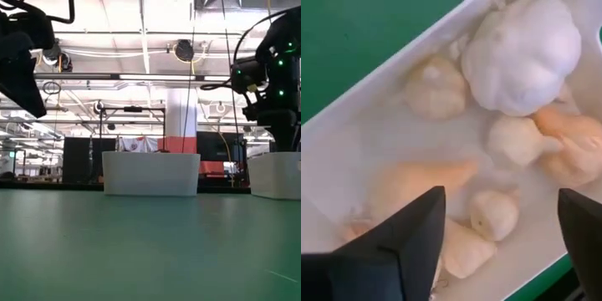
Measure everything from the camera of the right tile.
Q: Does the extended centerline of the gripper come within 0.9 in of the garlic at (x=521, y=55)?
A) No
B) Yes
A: A
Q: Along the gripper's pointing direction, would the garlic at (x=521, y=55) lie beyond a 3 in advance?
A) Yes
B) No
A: B
